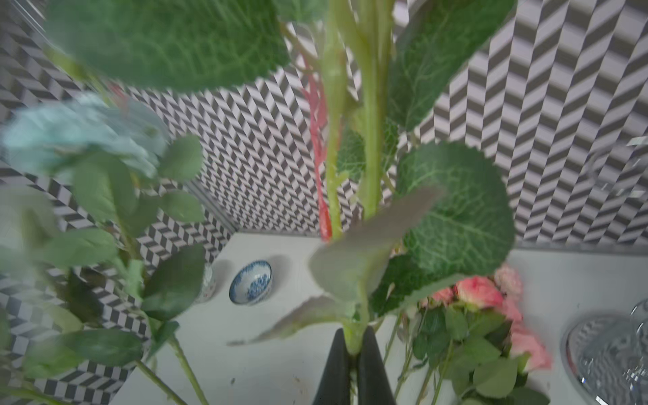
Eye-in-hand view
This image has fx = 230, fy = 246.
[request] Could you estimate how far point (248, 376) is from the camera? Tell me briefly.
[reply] The camera's distance to point (248, 376) comes out to 0.470 m.
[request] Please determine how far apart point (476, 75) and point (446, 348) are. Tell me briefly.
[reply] From point (476, 75) to point (446, 348) it is 0.404 m.
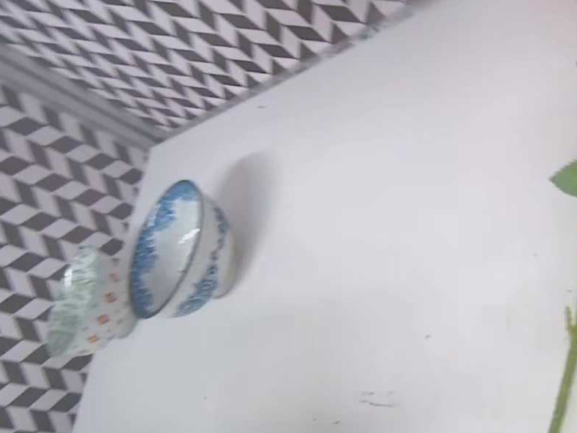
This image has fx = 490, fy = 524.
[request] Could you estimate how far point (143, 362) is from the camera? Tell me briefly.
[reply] The camera's distance to point (143, 362) comes out to 0.554 m.
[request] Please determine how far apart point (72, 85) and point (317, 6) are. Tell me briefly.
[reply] From point (72, 85) to point (317, 6) it is 0.364 m.
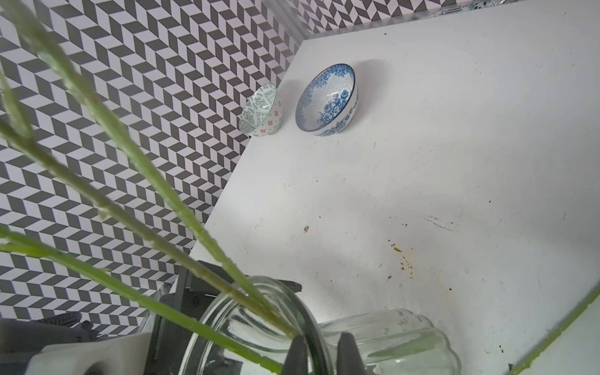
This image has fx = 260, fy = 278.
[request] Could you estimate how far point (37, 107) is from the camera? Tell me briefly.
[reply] The camera's distance to point (37, 107) comes out to 0.437 m.
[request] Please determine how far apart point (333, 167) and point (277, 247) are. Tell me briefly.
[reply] From point (333, 167) to point (277, 247) it is 0.151 m.
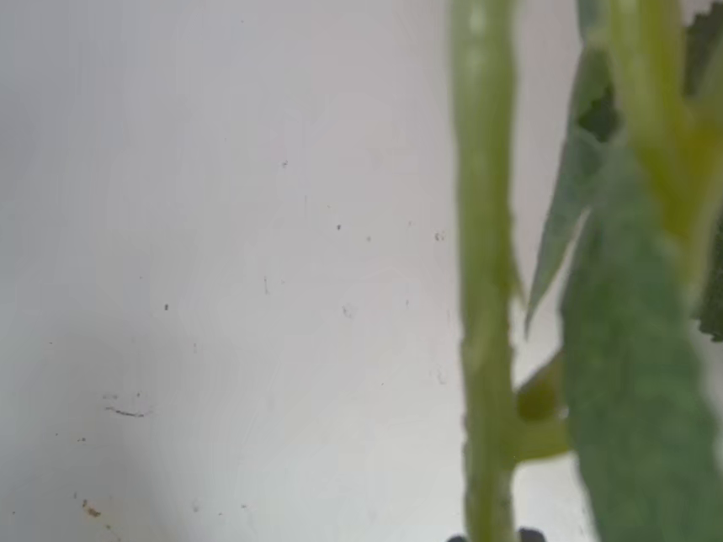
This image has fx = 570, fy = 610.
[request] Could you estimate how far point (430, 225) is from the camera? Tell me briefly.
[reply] The camera's distance to point (430, 225) comes out to 0.162 m.
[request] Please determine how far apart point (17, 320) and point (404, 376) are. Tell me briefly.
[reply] From point (17, 320) to point (404, 376) it is 0.227 m.
